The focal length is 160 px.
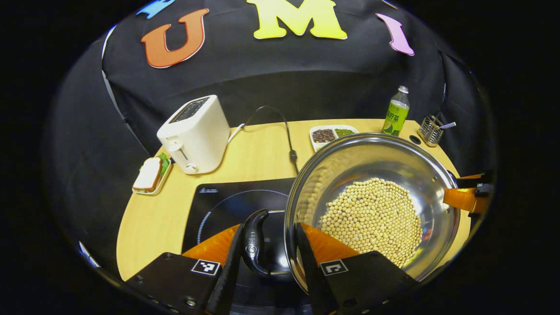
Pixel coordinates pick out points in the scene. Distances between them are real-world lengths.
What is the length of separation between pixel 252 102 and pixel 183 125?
0.31 m

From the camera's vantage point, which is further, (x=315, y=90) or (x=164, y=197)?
(x=315, y=90)

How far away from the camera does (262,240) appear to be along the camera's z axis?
0.12m

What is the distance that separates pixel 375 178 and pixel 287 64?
1.531 ft

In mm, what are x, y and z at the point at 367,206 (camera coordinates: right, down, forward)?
(128, 80, 185)

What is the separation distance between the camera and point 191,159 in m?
0.31

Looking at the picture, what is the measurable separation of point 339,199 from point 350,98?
0.52 metres

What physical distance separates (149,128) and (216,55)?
0.47 metres

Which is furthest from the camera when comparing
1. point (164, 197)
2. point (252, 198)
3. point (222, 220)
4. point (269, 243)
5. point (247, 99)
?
point (247, 99)

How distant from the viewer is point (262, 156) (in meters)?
0.40

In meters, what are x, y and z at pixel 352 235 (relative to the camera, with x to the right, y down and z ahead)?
(0.097, 0.115, 0.161)

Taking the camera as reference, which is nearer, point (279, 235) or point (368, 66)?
point (279, 235)

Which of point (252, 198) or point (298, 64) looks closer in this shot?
point (252, 198)

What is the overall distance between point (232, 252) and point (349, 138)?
195mm

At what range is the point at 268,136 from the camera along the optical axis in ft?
1.52

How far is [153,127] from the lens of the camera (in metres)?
0.50

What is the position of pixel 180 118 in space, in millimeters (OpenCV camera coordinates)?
(-231, -107, 294)

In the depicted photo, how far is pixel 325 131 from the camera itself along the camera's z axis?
0.43m

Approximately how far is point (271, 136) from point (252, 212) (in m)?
0.29

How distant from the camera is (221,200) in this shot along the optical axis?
24.7 centimetres

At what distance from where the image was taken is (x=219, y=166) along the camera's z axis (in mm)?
382

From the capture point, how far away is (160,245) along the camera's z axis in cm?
19.6

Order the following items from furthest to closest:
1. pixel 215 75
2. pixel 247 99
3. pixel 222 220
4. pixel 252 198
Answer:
pixel 247 99 → pixel 215 75 → pixel 252 198 → pixel 222 220
